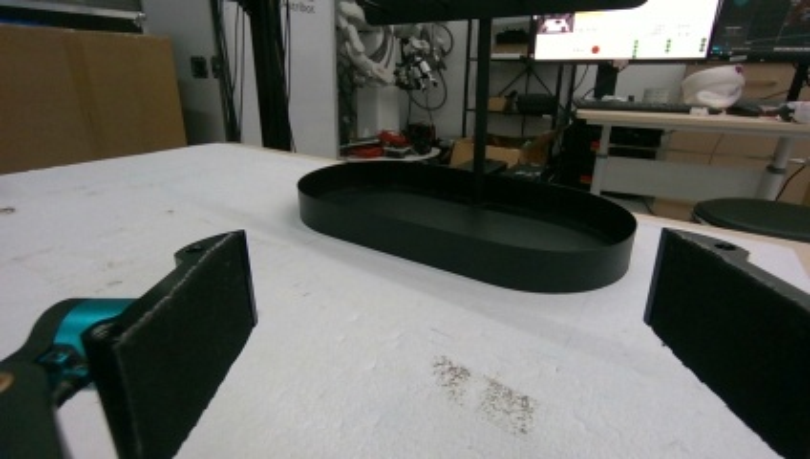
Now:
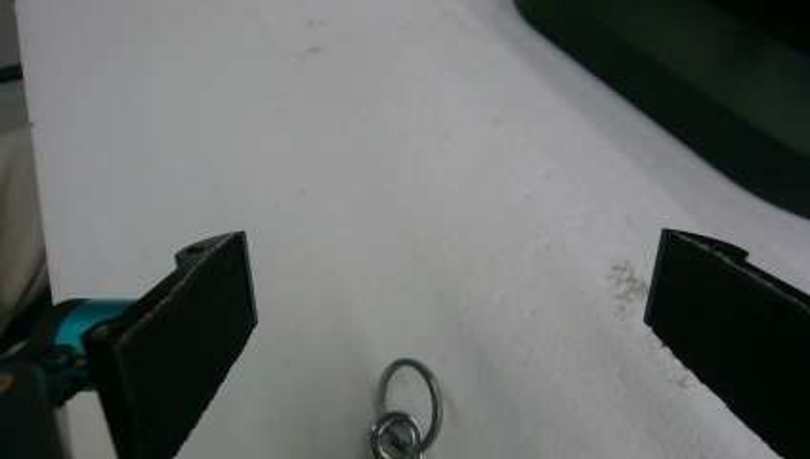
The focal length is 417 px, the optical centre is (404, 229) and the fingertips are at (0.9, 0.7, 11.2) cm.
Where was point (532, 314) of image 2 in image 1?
[375, 427]
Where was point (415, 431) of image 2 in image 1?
out of view
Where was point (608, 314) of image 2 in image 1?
[443, 401]
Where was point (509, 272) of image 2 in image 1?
[343, 399]
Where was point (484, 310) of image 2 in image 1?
[326, 441]
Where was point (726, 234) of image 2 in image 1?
[513, 318]
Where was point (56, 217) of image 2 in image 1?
out of view
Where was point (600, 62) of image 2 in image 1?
[376, 238]
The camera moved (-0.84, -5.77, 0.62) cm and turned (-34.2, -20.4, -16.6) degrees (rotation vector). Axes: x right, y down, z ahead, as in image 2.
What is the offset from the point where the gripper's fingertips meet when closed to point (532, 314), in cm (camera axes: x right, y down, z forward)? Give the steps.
Match in image 1: (375, 427)
Lens distortion: small
Corrected for the turn = (375, 427) rotated by (34.2, 20.4, 16.6) degrees = (508, 173)
Shift in y = 173 − 314 = -141 px
Pixels from centre = 173 − 229 = -56 px
Depth = (focal length × move down − pixels from centre × move ahead) / shift = (417 × (-5.77) − (-56) × 0.62) / (-141) = (-2406.09 − (-34.72)) / (-141) = -2371.37 / (-141) = 16.8 cm
Right of the camera = (x − centre x) × depth / focal length = (532 − 404) × 16.8 / 417 = 5.2 cm
Down from the camera = (y − centre y) × depth / focal length = (314 − 229) × 16.8 / 417 = 3.4 cm
Offset = (right, down, depth) − fingertips = (5.2, 3.4, 16.8) − (0.9, 0.7, 11.2) = (4.3, 2.7, 5.6) cm
Is that point where the fingertips would close? no
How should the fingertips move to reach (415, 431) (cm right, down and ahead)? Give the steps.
Match in image 1: out of view, so can't triangulate
Depth ≈ 14.2 cm
Right of the camera = (x − centre x) × depth / focal length = (415 − 404) × 14.2 / 417 = 0.4 cm
Down from the camera = (y − centre y) × depth / focal length = (431 − 229) × 14.2 / 417 = 6.9 cm
Offset = (right, down, depth) − fingertips = (0.4, 6.9, 14.2) − (0.9, 0.7, 11.2) = (-0.5, 6.2, 3.0) cm
Is that point where the fingertips would close? no
